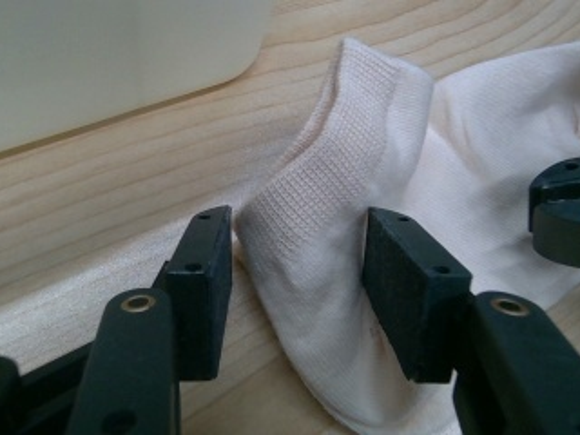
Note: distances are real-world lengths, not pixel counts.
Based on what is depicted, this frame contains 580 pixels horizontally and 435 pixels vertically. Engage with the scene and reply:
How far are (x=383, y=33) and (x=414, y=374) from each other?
155mm

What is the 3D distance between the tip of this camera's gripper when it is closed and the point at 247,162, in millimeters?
34

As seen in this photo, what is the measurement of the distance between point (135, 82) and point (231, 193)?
43mm

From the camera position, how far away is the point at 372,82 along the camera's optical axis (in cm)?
9.5

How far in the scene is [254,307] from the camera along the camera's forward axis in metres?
0.11

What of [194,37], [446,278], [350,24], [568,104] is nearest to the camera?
[446,278]

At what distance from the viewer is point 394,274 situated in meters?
0.08

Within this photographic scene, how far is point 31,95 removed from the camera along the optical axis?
0.10m

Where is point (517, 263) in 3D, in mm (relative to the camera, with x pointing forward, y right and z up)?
(135, 75, -15)

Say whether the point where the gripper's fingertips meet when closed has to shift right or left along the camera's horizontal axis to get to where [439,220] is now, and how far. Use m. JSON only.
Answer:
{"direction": "right", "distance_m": 0.043}

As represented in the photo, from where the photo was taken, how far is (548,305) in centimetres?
13.1

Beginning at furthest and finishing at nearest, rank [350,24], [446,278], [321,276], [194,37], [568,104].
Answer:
[350,24] → [568,104] → [194,37] → [321,276] → [446,278]

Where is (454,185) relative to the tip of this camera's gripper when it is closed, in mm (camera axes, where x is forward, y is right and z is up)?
(25, 55, 18)

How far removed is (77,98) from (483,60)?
175mm

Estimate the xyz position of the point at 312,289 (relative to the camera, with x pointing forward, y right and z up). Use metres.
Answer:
(0.090, 0.005, -0.016)

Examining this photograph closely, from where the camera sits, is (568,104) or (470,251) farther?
(568,104)

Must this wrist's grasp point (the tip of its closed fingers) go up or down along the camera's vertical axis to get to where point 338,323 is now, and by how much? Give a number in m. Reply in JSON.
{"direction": "down", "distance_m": 0.017}

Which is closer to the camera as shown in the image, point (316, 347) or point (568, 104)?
point (316, 347)

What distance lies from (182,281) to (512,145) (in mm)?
131

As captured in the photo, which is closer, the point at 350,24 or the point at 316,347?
the point at 316,347

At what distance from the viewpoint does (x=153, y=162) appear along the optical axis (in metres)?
0.12

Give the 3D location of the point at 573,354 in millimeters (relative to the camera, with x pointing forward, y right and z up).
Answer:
(57, 39, -19)

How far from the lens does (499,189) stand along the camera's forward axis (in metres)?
0.14

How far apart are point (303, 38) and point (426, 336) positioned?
0.445ft

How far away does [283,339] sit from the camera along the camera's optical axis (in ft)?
0.33

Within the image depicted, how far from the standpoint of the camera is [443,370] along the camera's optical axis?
2.93 inches
